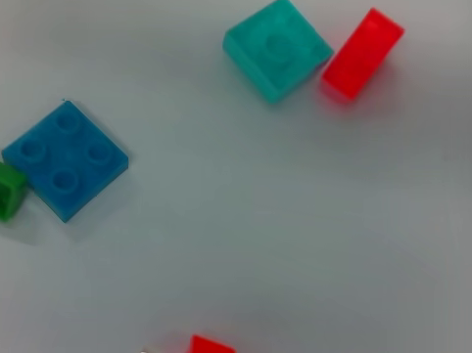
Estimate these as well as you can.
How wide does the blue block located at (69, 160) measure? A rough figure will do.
3 cm or so.

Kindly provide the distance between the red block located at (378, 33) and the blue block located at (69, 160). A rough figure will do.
Around 13 cm, point to point.

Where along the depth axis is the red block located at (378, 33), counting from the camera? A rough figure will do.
About 23 cm.

